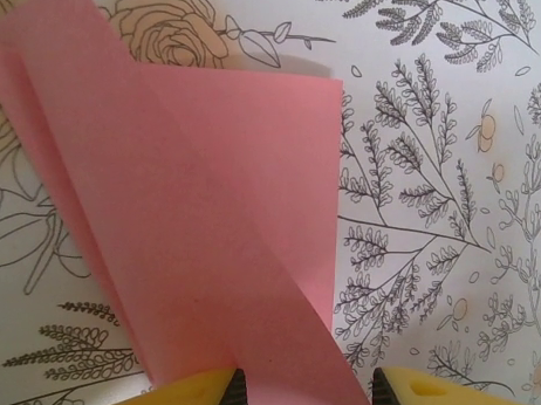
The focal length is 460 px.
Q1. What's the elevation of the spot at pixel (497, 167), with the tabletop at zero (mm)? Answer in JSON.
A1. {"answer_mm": 0}

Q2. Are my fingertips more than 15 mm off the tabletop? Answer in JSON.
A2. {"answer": true}

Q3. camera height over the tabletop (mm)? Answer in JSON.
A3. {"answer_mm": 95}

